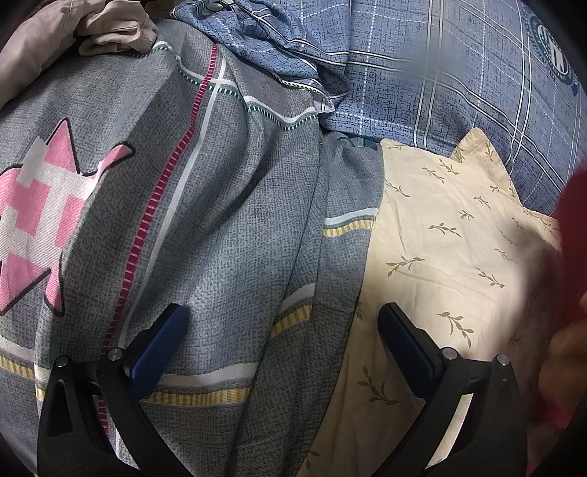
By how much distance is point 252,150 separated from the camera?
0.488 feet

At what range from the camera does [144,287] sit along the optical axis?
86mm

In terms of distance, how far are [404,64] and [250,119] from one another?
202 millimetres

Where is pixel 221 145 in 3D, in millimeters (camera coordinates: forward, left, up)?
(127, 38, 58)

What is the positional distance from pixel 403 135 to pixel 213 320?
0.276 metres

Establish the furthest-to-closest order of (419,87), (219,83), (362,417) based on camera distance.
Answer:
(419,87), (219,83), (362,417)

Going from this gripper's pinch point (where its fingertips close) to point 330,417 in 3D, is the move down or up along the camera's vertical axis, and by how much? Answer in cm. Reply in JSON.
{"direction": "down", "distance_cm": 3.4}

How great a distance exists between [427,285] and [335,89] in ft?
0.785

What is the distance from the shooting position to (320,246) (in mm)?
121

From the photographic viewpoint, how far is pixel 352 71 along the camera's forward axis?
0.681 ft

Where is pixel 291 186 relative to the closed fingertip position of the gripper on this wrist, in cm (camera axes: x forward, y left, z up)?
(1.4, -0.5, 7.0)

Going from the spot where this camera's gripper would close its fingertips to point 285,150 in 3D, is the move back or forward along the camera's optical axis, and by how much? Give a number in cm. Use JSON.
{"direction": "forward", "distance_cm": 3.8}

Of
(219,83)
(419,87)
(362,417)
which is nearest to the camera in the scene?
(362,417)

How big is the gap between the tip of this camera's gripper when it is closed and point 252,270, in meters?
0.038

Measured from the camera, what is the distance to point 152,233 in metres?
0.090

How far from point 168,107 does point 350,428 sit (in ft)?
0.568

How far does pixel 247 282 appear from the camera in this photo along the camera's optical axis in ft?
0.320

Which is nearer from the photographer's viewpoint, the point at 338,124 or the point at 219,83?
the point at 219,83

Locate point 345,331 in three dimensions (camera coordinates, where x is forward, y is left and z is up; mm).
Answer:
(91, -27, -40)

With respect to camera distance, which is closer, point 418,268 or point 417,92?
point 418,268

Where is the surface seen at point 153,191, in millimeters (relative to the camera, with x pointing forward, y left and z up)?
(91, 60, 22)

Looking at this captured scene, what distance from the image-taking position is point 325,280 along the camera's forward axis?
0.348 ft

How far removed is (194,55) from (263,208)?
13.8cm

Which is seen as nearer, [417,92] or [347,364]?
[347,364]

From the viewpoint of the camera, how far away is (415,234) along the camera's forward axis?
12.2 centimetres

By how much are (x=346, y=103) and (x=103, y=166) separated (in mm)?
266

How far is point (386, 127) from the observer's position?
0.232 meters
